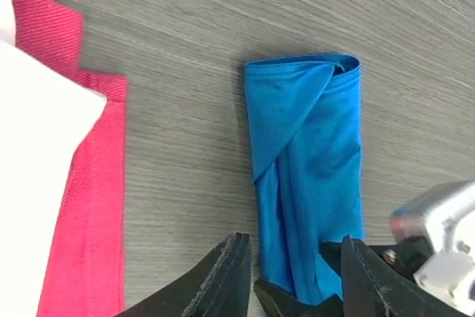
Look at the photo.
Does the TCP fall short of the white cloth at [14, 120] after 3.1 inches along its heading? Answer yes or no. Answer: No.
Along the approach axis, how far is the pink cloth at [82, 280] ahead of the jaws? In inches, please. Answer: 1.6
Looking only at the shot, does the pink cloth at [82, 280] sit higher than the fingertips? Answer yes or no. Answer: No.
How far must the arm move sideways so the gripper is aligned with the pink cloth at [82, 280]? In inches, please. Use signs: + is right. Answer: -4.8
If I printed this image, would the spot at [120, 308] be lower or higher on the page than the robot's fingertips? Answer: Lower.
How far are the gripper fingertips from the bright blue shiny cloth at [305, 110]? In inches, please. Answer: 6.4
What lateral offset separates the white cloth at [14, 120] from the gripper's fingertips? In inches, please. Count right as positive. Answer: -4.4
